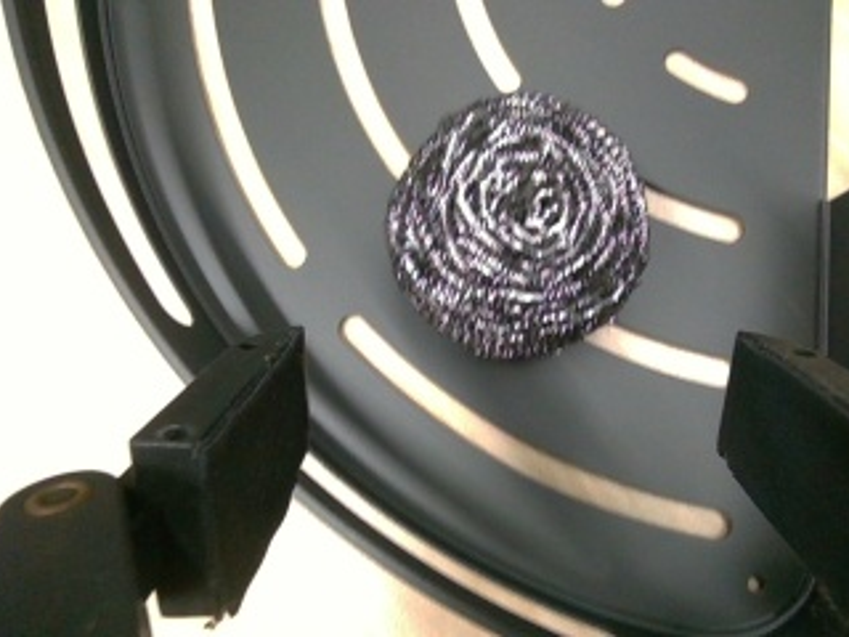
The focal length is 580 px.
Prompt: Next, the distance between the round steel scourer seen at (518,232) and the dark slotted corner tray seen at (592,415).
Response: about 0.061 meters

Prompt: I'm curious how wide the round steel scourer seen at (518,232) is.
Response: about 0.058 meters

